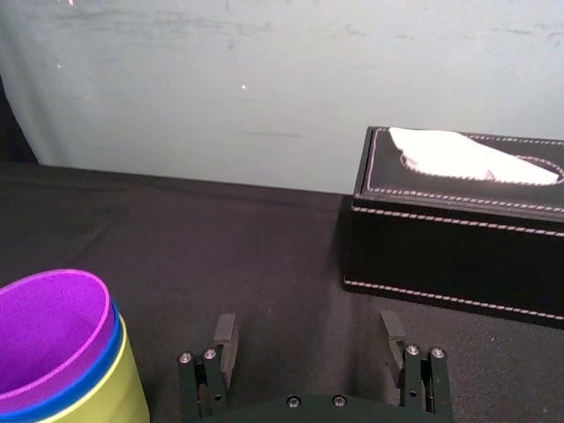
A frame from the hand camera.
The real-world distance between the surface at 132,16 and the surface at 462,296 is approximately 67.2 cm.
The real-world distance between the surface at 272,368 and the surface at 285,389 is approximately 1.7 cm.
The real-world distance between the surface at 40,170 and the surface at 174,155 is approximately 30.0 cm.
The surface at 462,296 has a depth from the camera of 26.0 cm.
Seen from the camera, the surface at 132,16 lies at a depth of 60.5 cm.
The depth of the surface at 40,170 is 48.4 cm.
